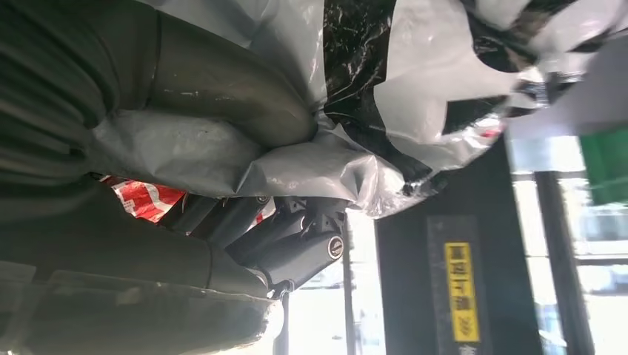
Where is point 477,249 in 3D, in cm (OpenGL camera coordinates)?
(14.7, -6.1, -28.4)

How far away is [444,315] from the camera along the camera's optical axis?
28.3 cm

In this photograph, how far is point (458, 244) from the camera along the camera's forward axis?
0.941ft

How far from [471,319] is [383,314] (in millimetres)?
76

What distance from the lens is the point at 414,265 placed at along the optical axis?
0.290m

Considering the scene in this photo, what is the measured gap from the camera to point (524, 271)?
0.278 m

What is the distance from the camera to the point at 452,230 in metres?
0.288

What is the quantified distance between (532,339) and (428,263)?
107 millimetres

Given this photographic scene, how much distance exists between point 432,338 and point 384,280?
0.065m

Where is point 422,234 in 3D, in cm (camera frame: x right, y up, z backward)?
(10.0, -4.8, -29.2)

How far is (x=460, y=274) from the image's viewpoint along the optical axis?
0.284 metres

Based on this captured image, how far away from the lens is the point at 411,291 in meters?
0.288

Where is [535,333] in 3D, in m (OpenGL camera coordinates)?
(0.193, -0.132, -0.274)

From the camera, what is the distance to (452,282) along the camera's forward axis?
28.4 cm

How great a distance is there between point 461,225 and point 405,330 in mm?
108

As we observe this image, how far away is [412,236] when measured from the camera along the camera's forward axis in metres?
0.292
